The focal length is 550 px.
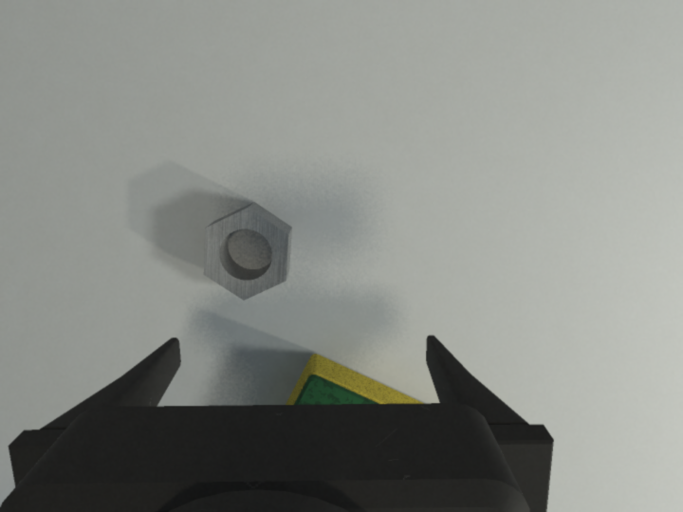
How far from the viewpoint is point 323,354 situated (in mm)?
288

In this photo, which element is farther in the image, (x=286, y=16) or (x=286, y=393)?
(x=286, y=393)

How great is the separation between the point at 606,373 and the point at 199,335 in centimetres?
21.6

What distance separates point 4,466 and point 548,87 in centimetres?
34.6

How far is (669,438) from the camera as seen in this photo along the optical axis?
30.1 cm

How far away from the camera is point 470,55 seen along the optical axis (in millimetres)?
255

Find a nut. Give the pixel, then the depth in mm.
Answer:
(234, 272), 264 mm

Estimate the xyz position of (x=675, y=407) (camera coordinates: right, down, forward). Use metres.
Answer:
(0.181, 0.082, 0.297)

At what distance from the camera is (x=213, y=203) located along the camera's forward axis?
0.885 feet

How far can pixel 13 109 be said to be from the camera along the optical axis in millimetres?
259

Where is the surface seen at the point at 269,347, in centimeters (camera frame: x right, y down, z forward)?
(-3.7, 4.8, 28.7)

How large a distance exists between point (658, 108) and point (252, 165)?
19.6 cm

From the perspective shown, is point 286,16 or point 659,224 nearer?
point 286,16

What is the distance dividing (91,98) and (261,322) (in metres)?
0.135

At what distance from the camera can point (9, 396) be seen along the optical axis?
0.292 metres

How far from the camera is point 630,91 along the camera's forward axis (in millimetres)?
259

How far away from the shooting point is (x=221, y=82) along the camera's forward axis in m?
0.257
